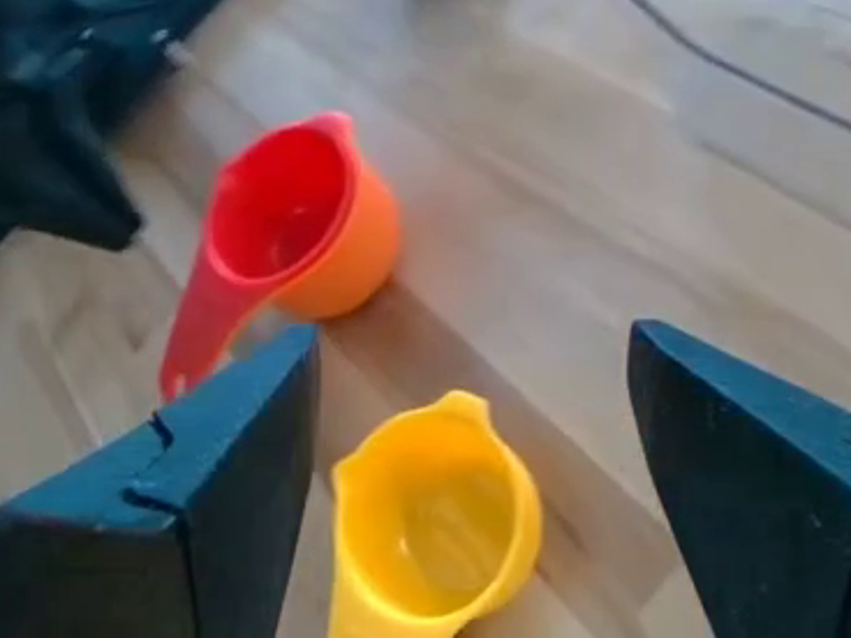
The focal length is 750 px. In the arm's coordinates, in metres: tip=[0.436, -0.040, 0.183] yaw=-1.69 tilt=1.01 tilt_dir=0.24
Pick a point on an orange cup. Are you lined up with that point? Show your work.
Orange cup: pixel (354, 257)
Going straight down, the gripper lands at: (718, 543)
Offset right in the image ~ -0.121 m
Offset up in the image ~ 0.119 m
Image right, in the arm's axes = (cos(yaw), sin(yaw)) = (cos(-1.69), sin(-1.69)) = (-0.119, -0.993)
Image up, in the arm's axes = (-sin(yaw), cos(yaw)) = (0.993, -0.119)
Move = offset right * image right + offset up * image up = -0.121 * (-0.119, -0.993) + 0.119 * (0.993, -0.119) = (0.133, 0.106) m
New position = tip + move = (0.436, -0.040) + (0.133, 0.106) = (0.569, 0.066) m
Distance to move = sqrt(0.133**2 + 0.106**2) = 0.170 m
Lined up (within 0.02 m)? 0.170 >= 0.02, so no
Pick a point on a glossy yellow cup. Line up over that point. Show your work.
Glossy yellow cup: pixel (433, 505)
Going straight down, the gripper lands at: (718, 543)
Offset right in the image ~ -0.102 m
Offset up in the image ~ 0.020 m
Image right, in the arm's axes = (cos(yaw), sin(yaw)) = (cos(-1.69), sin(-1.69)) = (-0.119, -0.993)
Image up, in the arm's axes = (-sin(yaw), cos(yaw)) = (0.993, -0.119)
Move = offset right * image right + offset up * image up = -0.102 * (-0.119, -0.993) + 0.020 * (0.993, -0.119) = (0.032, 0.099) m
New position = tip + move = (0.436, -0.040) + (0.032, 0.099) = (0.468, 0.059) m
Distance to move = sqrt(0.032**2 + 0.099**2) = 0.104 m
Lined up before the move (within 0.02 m)? 0.104 >= 0.02, so no
